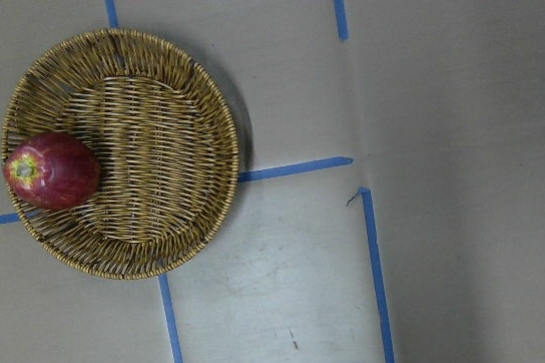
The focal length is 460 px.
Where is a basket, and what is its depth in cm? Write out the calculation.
Location: (150, 150)
Opposite edges: (120, 29), (120, 279)
Span in pixels = 279 - 29 = 250 px
Physical span ≈ 25.0 cm
Distance from the camera = focal length × physical span / span in pixels = 460 × 25.0 / 250 = 46.0 cm
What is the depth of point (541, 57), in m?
0.463
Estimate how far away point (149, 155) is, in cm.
50.4
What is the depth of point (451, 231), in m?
0.491
